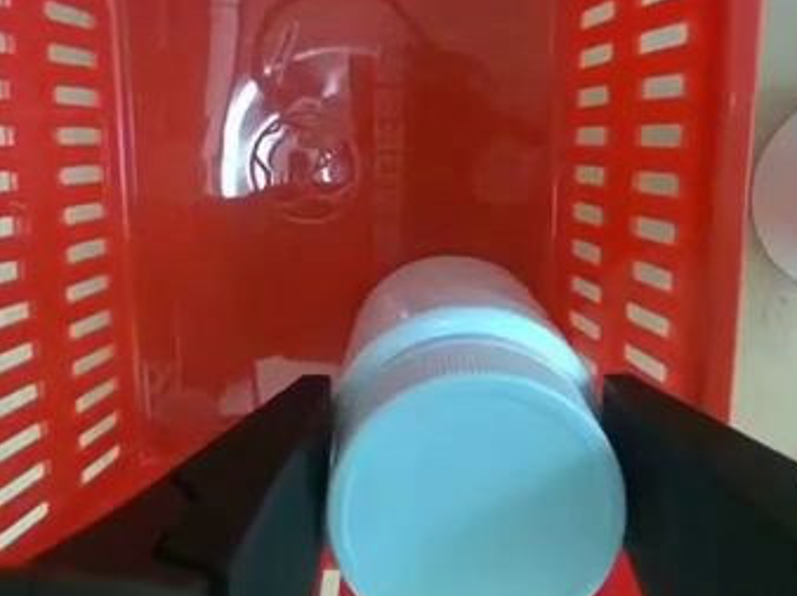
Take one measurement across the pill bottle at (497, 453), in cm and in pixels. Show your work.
Physical size ≈ 3.1 cm
Opposite edges: (336, 453), (614, 453)
Size in pixels = 614 - 336 = 278 px
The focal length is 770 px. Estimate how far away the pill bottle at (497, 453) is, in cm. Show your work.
Distance from the camera = focal length · physical size / size in pixels = 770 · 3.1 / 278 = 8.6 cm
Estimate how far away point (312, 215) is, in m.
0.156
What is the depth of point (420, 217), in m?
0.156
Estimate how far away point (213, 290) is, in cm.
15.9
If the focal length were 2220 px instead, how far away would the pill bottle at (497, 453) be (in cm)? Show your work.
Distance from the camera = focal length · physical size / size in pixels = 2220 · 3.1 / 278 = 24.8 cm
